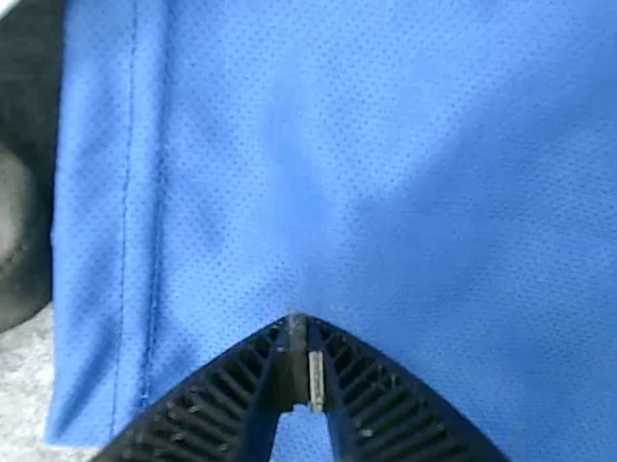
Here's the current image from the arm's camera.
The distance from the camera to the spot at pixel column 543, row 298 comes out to 16.0 cm.
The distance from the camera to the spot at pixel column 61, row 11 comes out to 14.8 cm.
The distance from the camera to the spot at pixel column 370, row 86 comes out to 14.9 cm.
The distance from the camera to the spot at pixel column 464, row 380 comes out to 16.5 cm.
